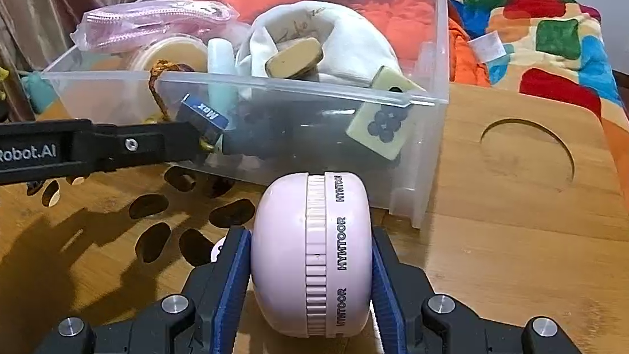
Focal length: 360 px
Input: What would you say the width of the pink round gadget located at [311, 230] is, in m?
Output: That'd be about 0.037 meters.
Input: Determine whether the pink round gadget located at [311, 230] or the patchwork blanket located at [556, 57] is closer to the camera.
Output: Going with the pink round gadget.
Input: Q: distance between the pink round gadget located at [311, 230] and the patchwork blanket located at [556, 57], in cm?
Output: It comes to 65.1 centimeters.
